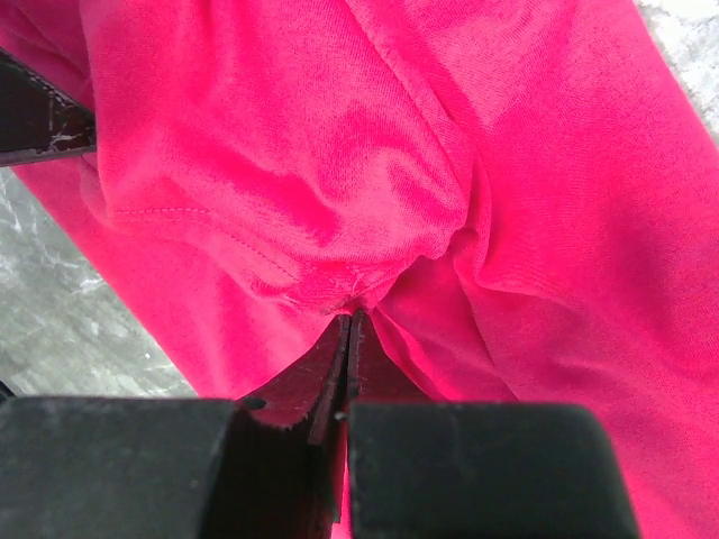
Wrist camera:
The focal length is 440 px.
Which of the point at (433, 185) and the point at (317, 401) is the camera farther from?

point at (433, 185)

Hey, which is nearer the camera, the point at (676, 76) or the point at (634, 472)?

point at (676, 76)

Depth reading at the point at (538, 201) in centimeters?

13.7

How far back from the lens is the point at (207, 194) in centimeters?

14.4

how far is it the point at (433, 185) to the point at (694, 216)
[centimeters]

7.5

